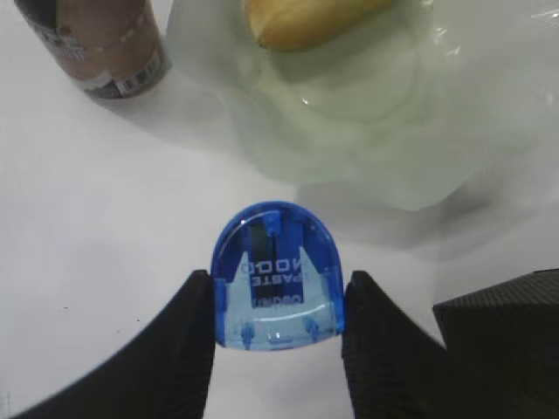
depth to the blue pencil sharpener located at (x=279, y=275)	11.5cm
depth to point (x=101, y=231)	23.8cm
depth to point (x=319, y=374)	23.0cm
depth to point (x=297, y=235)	11.6cm
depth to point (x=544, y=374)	16.3cm
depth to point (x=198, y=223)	24.4cm
